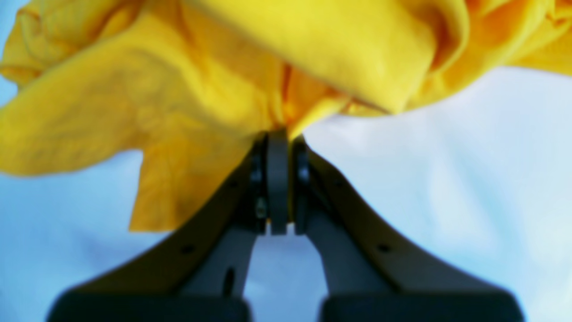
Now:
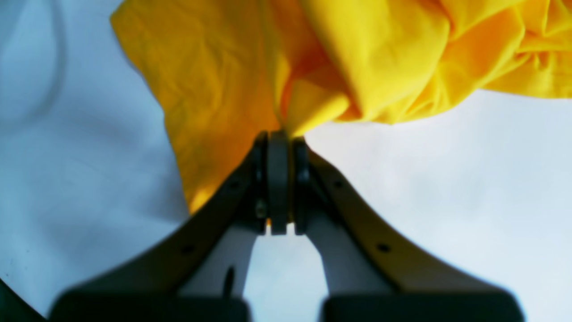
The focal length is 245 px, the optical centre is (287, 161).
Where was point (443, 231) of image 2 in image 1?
out of view
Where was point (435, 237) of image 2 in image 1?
out of view
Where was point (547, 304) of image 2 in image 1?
out of view
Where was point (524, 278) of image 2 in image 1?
out of view
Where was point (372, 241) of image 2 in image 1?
on the gripper
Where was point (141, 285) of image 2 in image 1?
on the gripper
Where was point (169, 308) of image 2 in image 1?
on the gripper
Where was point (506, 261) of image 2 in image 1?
out of view
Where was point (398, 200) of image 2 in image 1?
out of view
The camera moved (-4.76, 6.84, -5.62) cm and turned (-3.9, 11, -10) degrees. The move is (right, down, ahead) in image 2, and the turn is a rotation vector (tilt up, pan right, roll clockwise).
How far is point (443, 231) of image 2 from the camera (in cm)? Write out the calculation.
Match in image 1: out of view, so can't triangulate
Depth ≈ 19.8 cm
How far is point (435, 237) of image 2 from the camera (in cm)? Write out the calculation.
Match in image 1: out of view, so can't triangulate
Depth ≈ 19.8 cm
